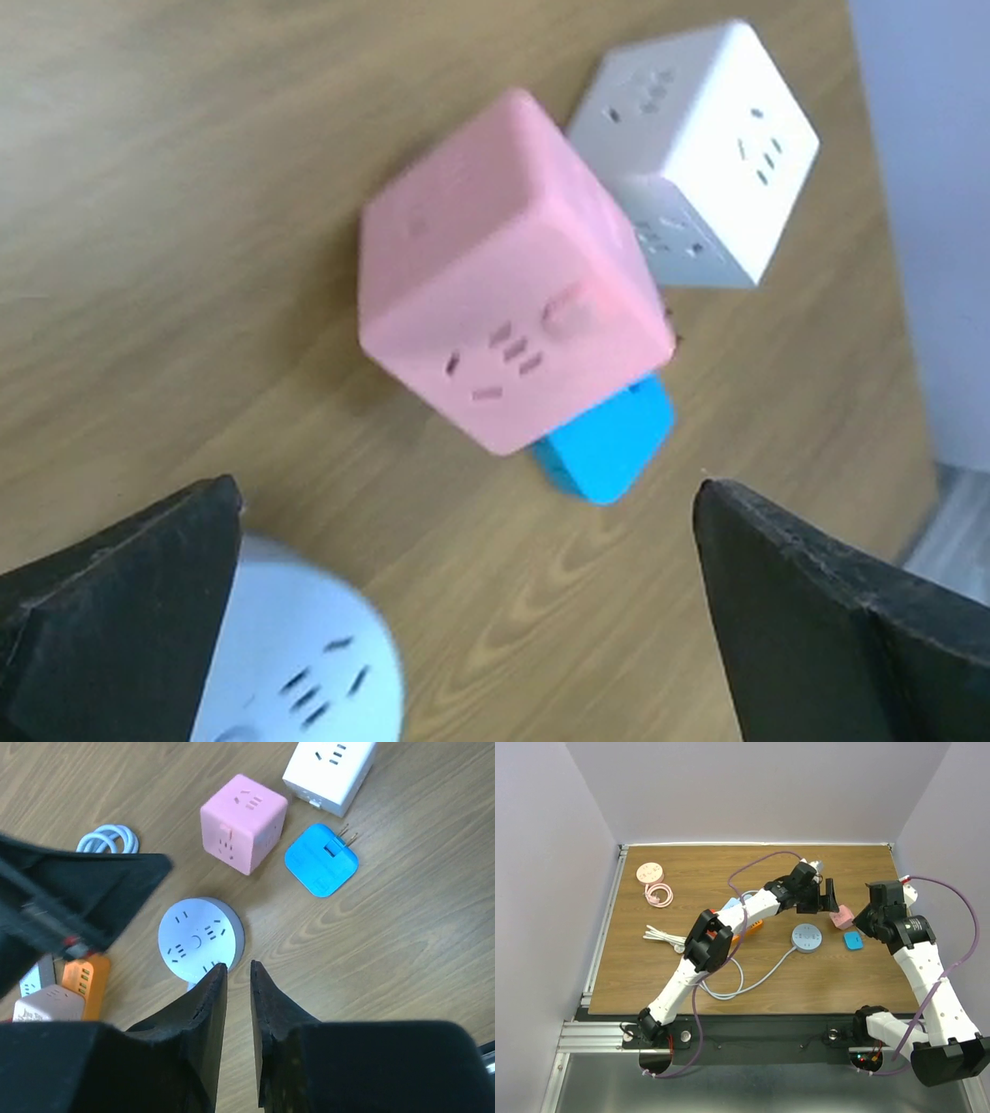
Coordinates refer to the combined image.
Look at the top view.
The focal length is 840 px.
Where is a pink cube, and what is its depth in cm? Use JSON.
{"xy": [506, 296], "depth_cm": 18.7}
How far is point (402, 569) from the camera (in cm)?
26.7
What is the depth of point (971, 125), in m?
0.42
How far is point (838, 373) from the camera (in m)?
0.43
